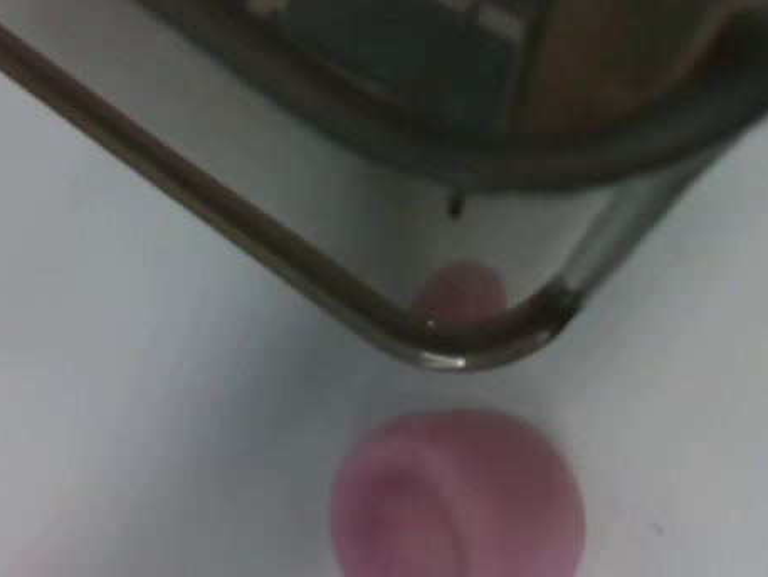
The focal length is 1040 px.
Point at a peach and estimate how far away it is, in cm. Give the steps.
Pixel: (457, 507)
Edges: (333, 492), (578, 492)
Size in the image = 578 − 333 = 245 px
True size ≈ 7.2 cm
Depth = focal length × true size ÷ size in the image = 1040 × 7.2 ÷ 245 = 30.6 cm
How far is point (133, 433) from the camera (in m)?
0.335
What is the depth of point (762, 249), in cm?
32.3
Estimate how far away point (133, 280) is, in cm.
34.4
